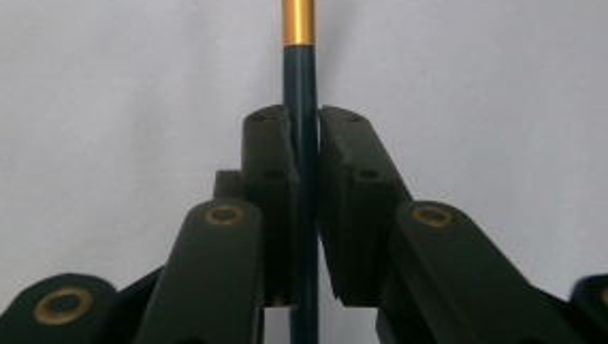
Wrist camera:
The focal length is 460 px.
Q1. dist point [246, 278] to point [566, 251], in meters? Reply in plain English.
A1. The distance from point [246, 278] to point [566, 251] is 0.141 meters.

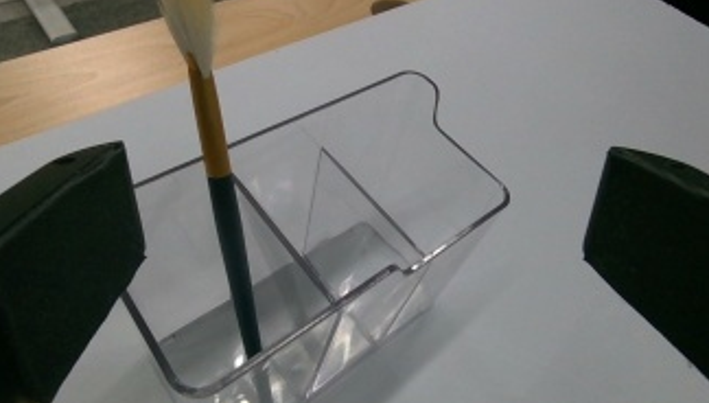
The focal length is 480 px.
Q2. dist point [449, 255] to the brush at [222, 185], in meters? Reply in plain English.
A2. The distance from point [449, 255] to the brush at [222, 185] is 0.082 meters.

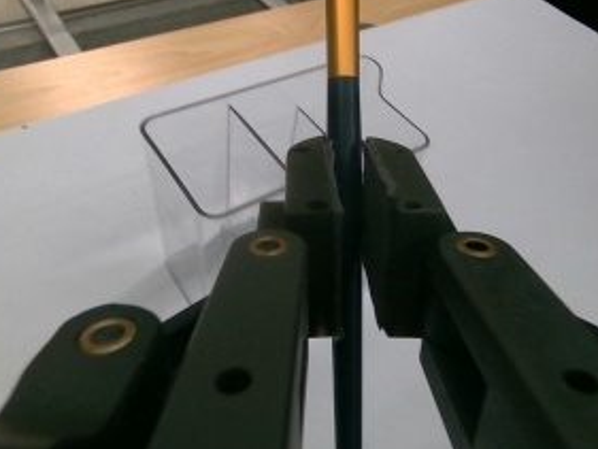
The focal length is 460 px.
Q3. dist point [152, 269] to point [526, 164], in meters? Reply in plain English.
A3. The distance from point [152, 269] to point [526, 164] is 0.297 meters.

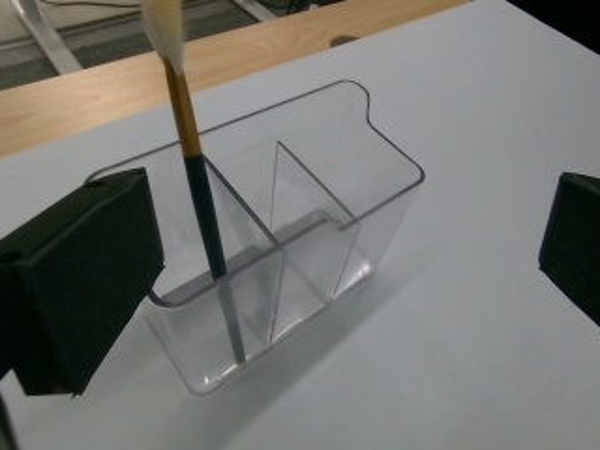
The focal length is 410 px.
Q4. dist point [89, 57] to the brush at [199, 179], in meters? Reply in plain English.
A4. The distance from point [89, 57] to the brush at [199, 179] is 1.560 meters.

